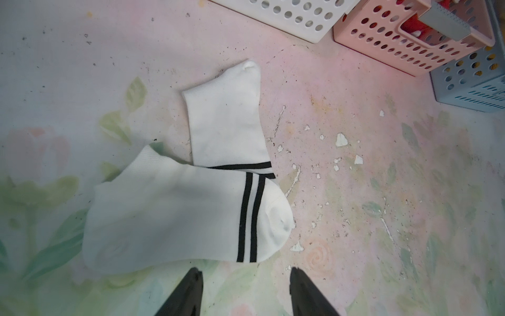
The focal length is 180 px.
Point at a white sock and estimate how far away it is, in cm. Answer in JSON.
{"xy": [177, 213], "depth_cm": 15.3}
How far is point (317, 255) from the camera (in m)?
0.192
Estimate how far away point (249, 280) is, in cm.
16.4
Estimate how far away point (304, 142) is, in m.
0.210
